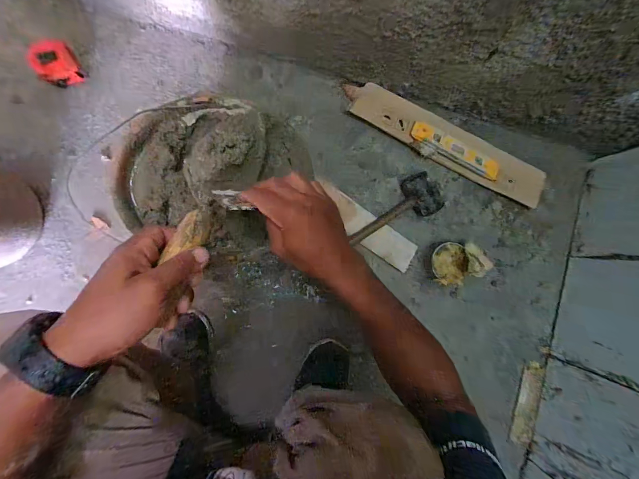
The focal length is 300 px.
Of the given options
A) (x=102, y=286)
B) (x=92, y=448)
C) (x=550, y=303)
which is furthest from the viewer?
(x=550, y=303)

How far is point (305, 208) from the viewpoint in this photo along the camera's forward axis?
1.088 feet

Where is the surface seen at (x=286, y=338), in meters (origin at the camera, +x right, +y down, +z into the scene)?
(-0.071, 0.209, 0.640)

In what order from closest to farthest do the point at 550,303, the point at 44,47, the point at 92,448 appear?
the point at 92,448 < the point at 44,47 < the point at 550,303

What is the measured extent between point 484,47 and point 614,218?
517mm

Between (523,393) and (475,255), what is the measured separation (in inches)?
13.86

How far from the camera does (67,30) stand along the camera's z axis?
58.9 cm

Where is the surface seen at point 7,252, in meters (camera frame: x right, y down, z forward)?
(-0.537, 0.022, 0.522)

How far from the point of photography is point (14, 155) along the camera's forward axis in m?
0.585

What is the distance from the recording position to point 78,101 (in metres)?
0.602

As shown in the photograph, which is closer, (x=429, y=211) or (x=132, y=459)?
(x=132, y=459)

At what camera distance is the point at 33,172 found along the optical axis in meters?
0.591

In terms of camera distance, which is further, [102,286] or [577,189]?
[577,189]

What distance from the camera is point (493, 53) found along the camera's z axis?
508 mm

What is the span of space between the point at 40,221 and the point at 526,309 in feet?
3.474

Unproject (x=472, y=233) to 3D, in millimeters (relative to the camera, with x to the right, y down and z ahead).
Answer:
(357, -14, 711)

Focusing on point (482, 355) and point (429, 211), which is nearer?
point (429, 211)

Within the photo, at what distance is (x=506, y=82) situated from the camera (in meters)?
0.567

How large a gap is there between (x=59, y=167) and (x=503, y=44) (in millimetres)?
837

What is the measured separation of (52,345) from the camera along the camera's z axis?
8.50 inches

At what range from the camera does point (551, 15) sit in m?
0.410

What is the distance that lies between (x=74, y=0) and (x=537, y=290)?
115.6 centimetres

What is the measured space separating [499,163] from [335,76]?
16.38 inches
